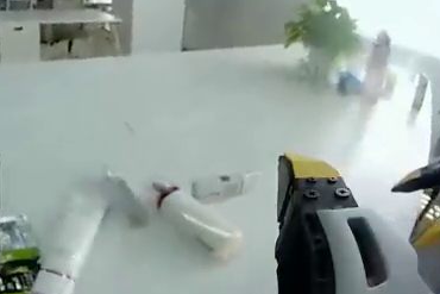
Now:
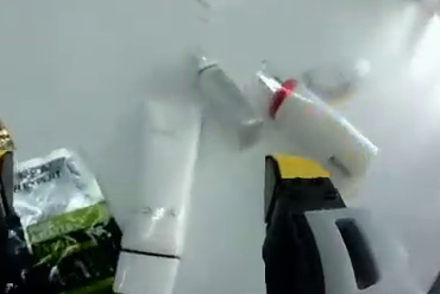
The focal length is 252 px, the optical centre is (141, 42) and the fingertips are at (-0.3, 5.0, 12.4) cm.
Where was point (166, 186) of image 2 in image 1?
[73, 240]
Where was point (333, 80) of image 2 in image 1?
[216, 185]
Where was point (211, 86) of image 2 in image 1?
[114, 189]
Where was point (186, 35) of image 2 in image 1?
[110, 151]
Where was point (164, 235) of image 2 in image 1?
[67, 265]
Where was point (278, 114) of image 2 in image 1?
[158, 208]
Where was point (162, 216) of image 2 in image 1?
[68, 255]
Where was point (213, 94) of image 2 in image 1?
[115, 194]
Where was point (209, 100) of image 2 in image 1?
[112, 197]
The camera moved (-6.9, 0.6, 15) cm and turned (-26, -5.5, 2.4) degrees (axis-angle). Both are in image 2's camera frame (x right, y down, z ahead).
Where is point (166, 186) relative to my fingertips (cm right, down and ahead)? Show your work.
In image 1: (73, 240)
Lens distortion: too large to triangulate
Depth ~ 18.9 cm
Right of the camera ~ 2.1 cm
Down from the camera ~ 12.3 cm
Offset = (right, down, depth) - fingertips = (2.1, 12.3, 18.9) - (-0.3, 5.0, 12.4) = (2.4, 7.3, 6.5) cm
Between the fingers? no
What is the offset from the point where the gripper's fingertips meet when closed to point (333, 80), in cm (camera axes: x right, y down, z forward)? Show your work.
In image 1: (216, 185)
Lens distortion: too large to triangulate
Depth ~ 24.0 cm
Right of the camera ~ 23.5 cm
Down from the camera ~ 4.6 cm
Offset = (right, down, depth) - fingertips = (23.5, 4.6, 24.0) - (-0.3, 5.0, 12.4) = (23.8, -0.4, 11.6) cm
Between the fingers? no
